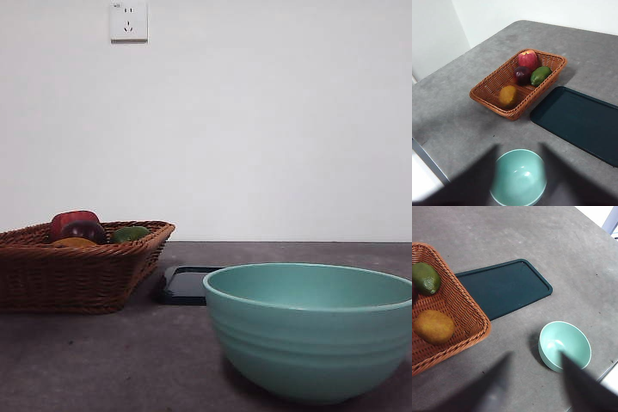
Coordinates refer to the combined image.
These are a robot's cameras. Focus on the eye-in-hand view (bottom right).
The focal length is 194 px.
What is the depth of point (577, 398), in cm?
8.5
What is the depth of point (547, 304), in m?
0.555
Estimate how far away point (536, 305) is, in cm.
53.8
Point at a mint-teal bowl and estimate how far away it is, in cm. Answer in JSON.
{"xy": [564, 345], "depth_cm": 46.8}
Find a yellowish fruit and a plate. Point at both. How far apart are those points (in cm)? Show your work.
Yellowish fruit: pixel (434, 327), depth: about 34.6 cm
Plate: pixel (503, 287), depth: about 53.4 cm
Offset in the image plane: about 12.7 cm
Depth offset = 53.4 - 34.6 = 18.8 cm
Distance = sqrt(offset in the image plane^2 + depth offset^2) = sqrt(12.7^2 + 18.8^2) = 22.7 cm
